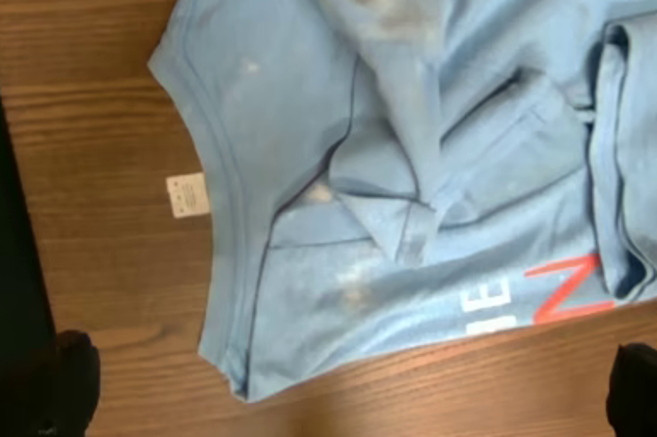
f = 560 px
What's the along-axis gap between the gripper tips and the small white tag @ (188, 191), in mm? 226 mm
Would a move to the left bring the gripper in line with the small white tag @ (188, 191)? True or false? true
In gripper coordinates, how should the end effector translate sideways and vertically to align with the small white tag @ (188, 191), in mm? left 104 mm and down 91 mm
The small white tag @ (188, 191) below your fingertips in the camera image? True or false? false
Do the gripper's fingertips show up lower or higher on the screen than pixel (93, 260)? lower
